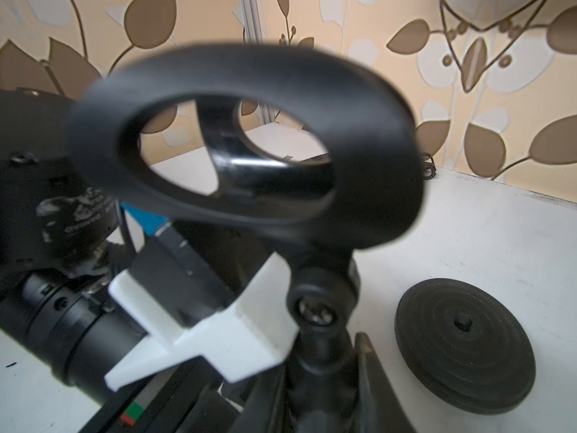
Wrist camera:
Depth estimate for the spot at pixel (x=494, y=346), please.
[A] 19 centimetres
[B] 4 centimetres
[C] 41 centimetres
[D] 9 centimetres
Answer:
[A]
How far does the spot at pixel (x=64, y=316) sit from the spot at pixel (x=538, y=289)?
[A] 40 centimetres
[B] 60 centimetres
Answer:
[A]
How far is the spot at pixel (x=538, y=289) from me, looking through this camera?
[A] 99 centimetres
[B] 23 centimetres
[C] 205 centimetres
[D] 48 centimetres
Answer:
[B]
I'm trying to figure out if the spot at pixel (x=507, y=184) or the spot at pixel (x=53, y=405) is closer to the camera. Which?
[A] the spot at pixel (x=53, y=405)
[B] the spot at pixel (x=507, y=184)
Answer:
[A]
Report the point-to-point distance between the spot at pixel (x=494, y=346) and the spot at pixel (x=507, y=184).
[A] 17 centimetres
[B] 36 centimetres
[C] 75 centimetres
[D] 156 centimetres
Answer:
[B]
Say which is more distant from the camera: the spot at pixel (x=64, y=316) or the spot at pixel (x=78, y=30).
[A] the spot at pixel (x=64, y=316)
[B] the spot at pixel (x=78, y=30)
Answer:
[B]
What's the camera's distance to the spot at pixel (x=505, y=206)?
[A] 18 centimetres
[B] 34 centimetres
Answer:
[B]
